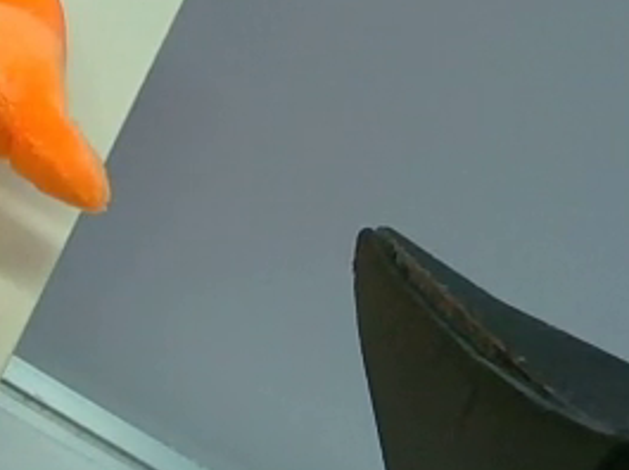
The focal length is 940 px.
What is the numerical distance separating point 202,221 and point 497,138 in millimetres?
173

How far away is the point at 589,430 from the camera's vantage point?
0.246 feet

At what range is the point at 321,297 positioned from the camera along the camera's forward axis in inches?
21.27

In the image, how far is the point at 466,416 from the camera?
101mm

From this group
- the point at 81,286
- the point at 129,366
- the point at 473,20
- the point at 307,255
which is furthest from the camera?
the point at 129,366

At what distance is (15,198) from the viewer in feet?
0.724

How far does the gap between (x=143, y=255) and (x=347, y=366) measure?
0.458 feet

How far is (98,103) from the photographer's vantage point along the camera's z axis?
251 millimetres

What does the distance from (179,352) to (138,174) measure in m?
0.160

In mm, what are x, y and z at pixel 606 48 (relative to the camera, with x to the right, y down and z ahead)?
(113, -73, 380)

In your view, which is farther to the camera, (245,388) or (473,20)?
(245,388)

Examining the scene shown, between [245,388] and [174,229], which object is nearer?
[174,229]

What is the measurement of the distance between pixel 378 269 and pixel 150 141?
361mm

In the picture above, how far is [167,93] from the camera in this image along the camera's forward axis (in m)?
0.456

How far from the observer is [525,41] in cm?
38.6

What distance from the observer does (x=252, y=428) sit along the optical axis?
66.1 centimetres

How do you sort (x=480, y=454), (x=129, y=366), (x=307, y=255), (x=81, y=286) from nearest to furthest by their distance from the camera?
(x=480, y=454)
(x=307, y=255)
(x=81, y=286)
(x=129, y=366)

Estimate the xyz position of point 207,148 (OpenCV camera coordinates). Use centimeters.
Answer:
(-5.5, -4.4, 47.7)

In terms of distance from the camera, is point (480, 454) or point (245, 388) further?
point (245, 388)

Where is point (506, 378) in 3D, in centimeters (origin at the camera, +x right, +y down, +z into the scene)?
(1.7, 1.3, 9.0)

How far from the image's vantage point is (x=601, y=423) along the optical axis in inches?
3.08

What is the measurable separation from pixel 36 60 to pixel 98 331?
0.476 metres

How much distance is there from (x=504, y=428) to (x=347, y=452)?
0.573m
